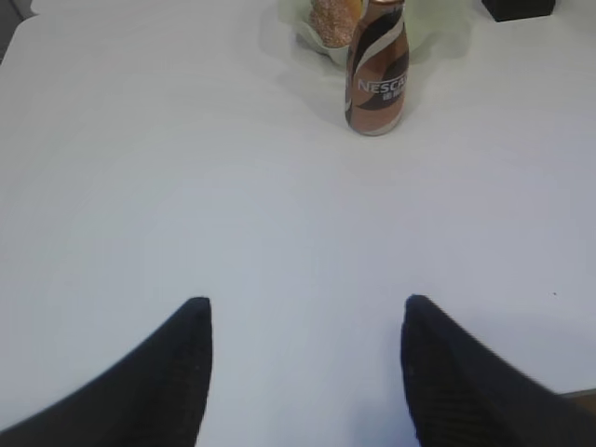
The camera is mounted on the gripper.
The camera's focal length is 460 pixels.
The separation between the fingertips and the bottle at pixel 379,51 measures 32.1 centimetres.
